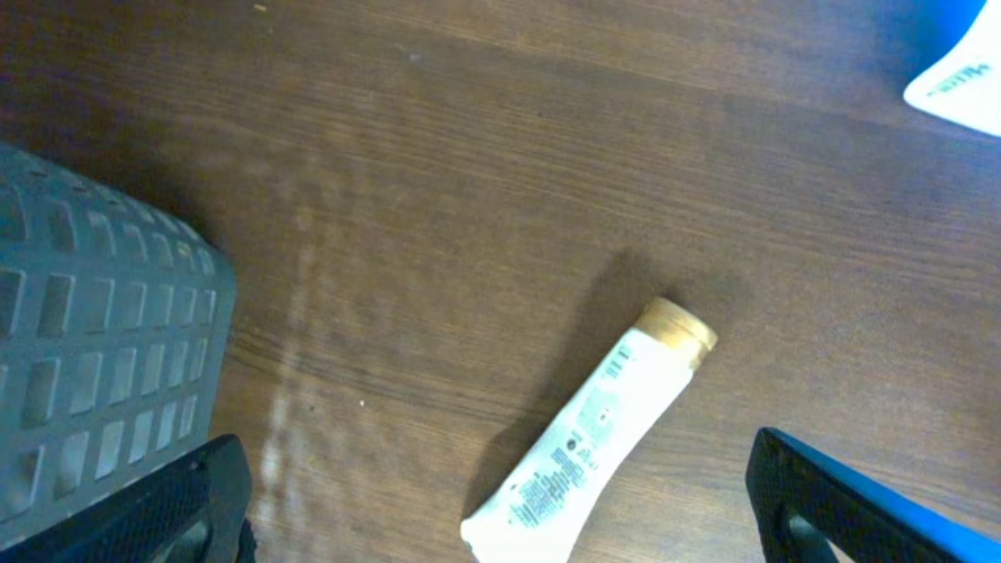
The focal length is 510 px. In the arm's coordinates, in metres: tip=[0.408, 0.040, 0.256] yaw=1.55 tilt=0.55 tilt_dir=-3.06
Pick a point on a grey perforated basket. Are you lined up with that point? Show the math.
Grey perforated basket: pixel (116, 282)
Where the gripper would land: (522, 365)
Offset right in the image ≈ -0.187 m
Offset up in the image ≈ 0.044 m
Image right, in the arm's axes = (cos(yaw), sin(yaw)) = (cos(1.55), sin(1.55)) = (0.021, 1.000)
Image up, in the arm's axes = (-sin(yaw), cos(yaw)) = (-1.000, 0.021)
Move = offset right * image right + offset up * image up = -0.187 * (0.021, 1.000) + 0.044 * (-1.000, 0.021) = (-0.048, -0.186) m
Goal = tip + move = (0.408, 0.040) + (-0.048, -0.186) = (0.360, -0.146) m
Length of the move = sqrt((-0.048)^2 + (-0.186)^2) = 0.192 m
Lined up (within 0.02 m)? 0.192 >= 0.02, so no
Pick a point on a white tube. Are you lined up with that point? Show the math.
White tube: pixel (523, 529)
Where the gripper would land: (522, 365)
Offset right in the image ≈ 0.002 m
Offset up in the image ≈ -0.099 m
Image right, in the arm's axes = (cos(yaw), sin(yaw)) = (cos(1.55), sin(1.55)) = (0.021, 1.000)
Image up, in the arm's axes = (-sin(yaw), cos(yaw)) = (-1.000, 0.021)
Move = offset right * image right + offset up * image up = 0.002 * (0.021, 1.000) + (-0.099) * (-1.000, 0.021) = (0.099, 0.000) m
Goal = tip + move = (0.408, 0.040) + (0.099, 0.000) = (0.507, 0.040) m
Length of the move = sqrt(0.099^2 + 0.000^2) = 0.099 m
Lined up (within 0.02 m)? 0.099 >= 0.02, so no
